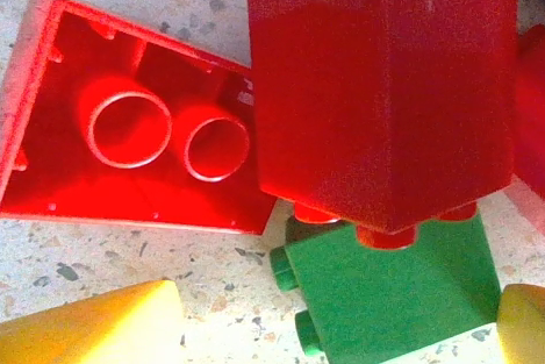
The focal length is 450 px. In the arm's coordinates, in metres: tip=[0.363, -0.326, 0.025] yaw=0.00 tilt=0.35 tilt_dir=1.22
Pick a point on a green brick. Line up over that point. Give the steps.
Green brick: pixel (396, 298)
Where the gripper would land: (338, 306)
Error right in the image: about 0.011 m
Error up in the image: about 0.004 m
Image right, in the arm's axes = (cos(yaw), sin(yaw)) = (cos(0.00), sin(0.00)) = (1.000, 0.000)
Image up, in the arm's axes = (-sin(yaw), cos(yaw)) = (0.000, 1.000)
Move = error right * image right + error up * image up = 0.011 * (1.000, 0.000) + 0.004 * (0.000, 1.000) = (0.011, 0.004) m
Goal = tip + move = (0.363, -0.326) + (0.011, 0.004) = (0.374, -0.322) m
Length of the move = sqrt(0.011^2 + 0.004^2) = 0.012 m
Lined up to begin with (within 0.02 m)? 0.012 < 0.02, so yes
